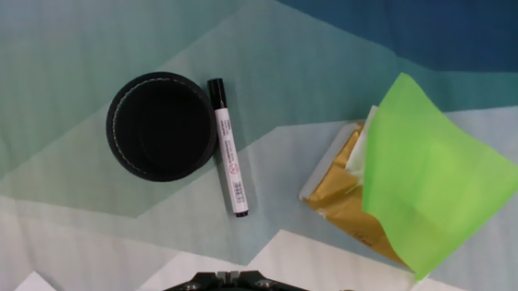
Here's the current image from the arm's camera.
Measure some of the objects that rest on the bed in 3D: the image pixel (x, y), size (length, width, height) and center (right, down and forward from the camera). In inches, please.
- black leather cup: [161, 126]; [3.4, 3.4, 3.7]; [-3.3, -0.5, 15.2] in

